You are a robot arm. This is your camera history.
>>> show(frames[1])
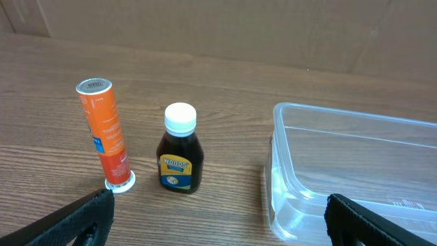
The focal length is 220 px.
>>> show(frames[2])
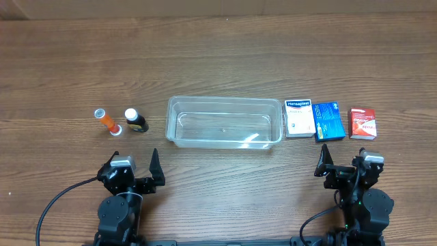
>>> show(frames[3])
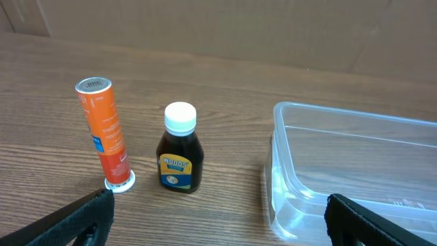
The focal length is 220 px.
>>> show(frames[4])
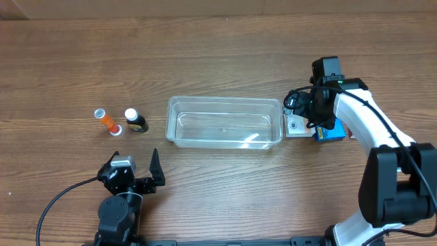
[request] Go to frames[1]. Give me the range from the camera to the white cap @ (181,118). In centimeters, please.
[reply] Its depth is about 20.3 centimetres.
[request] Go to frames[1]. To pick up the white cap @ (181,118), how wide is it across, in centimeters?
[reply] It measures about 2.9 centimetres.
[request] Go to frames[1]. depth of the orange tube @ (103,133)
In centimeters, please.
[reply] 19.9 centimetres, roughly.
